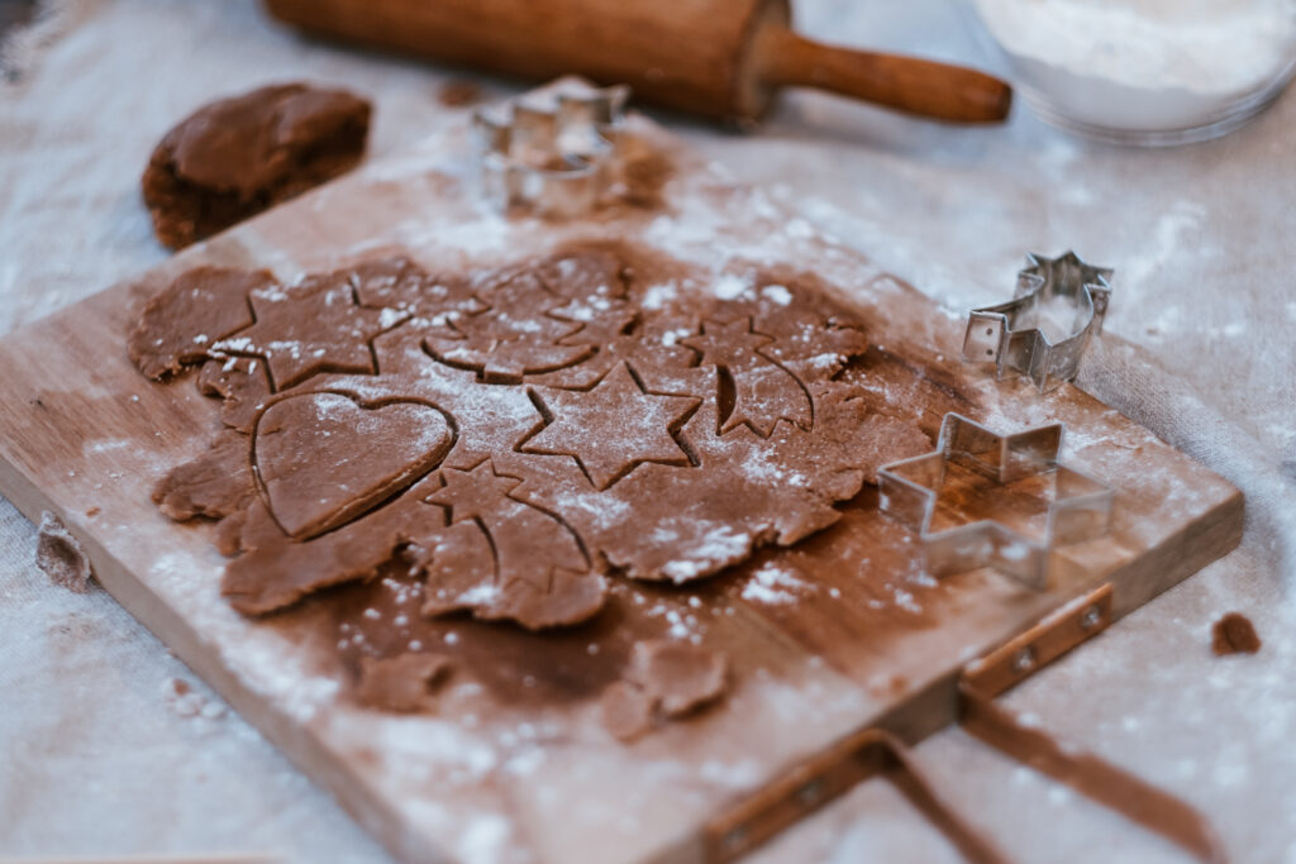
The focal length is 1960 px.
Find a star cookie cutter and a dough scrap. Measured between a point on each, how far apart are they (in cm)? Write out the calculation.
Star cookie cutter: pixel (1000, 468), depth ~ 62.1 cm
Dough scrap: pixel (522, 428), depth ~ 64.6 cm
Gap across the image ~ 15.3 cm
Depth gap = 64.6 - 62.1 = 2.5 cm
Distance = sqrt(gap across the image**2 + depth gap**2) = sqrt(15.3**2 + 2.5**2) = 15.5 cm
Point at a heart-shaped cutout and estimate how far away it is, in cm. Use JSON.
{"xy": [341, 457], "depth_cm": 63.4}
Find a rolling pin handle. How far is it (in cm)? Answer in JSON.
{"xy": [880, 77], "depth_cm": 80.9}
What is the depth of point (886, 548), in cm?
60.5
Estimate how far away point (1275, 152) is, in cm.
79.5
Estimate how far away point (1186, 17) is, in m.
0.767
